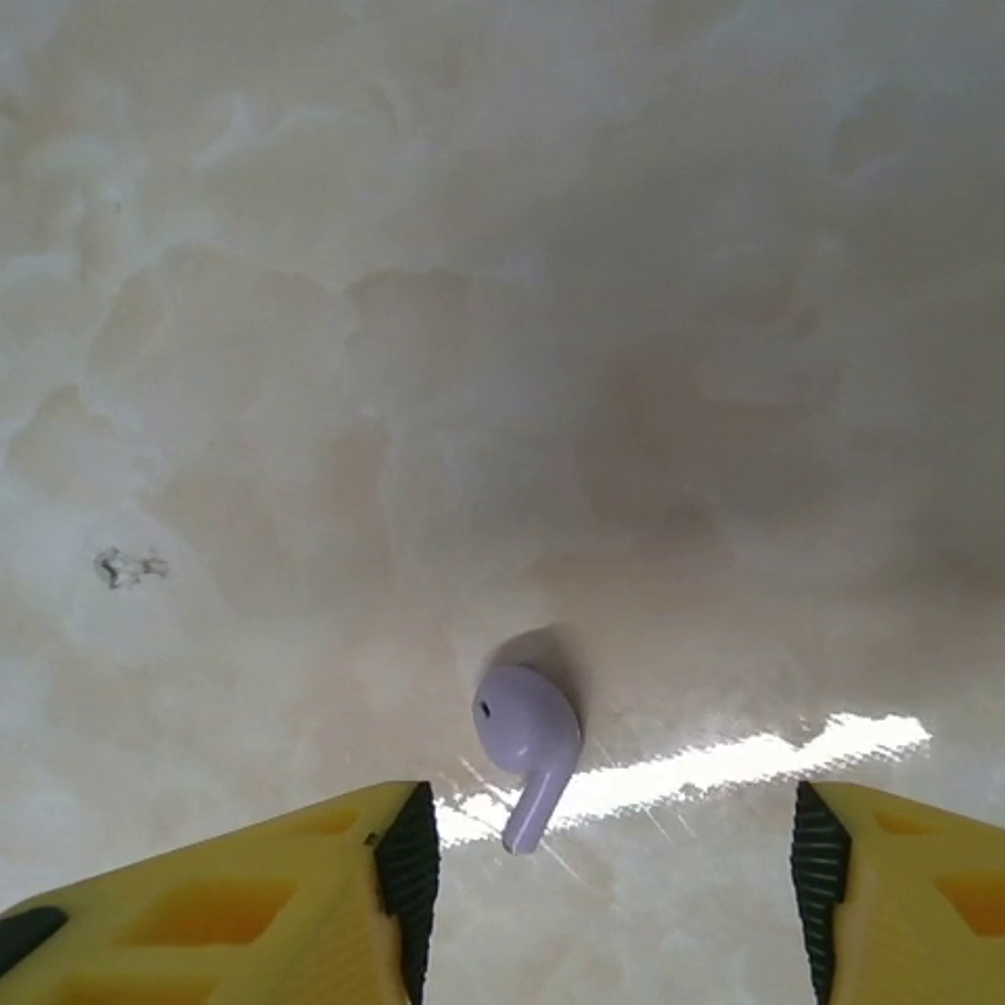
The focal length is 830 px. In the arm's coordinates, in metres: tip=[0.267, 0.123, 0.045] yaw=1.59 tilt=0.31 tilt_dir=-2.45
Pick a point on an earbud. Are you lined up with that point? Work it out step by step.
Earbud: pixel (530, 731)
Spot straight below the gripper: (661, 689)
Offset right in the image ≈ -0.018 m
Offset up in the image ≈ -0.005 m
Image right, in the arm's axes = (cos(yaw), sin(yaw)) = (cos(1.59), sin(1.59)) = (-0.019, 1.000)
Image up, in the arm's axes = (-sin(yaw), cos(yaw)) = (-1.000, -0.019)
Move = offset right * image right + offset up * image up = -0.018 * (-0.019, 1.000) + (-0.005) * (-1.000, -0.019) = (0.005, -0.018) m
New position = tip + move = (0.267, 0.123) + (0.005, -0.018) = (0.272, 0.105) m
Distance to move = sqrt(0.005^2 + (-0.018)^2) = 0.019 m
Lined up (within 0.02 m)? 0.019 < 0.02, so yes
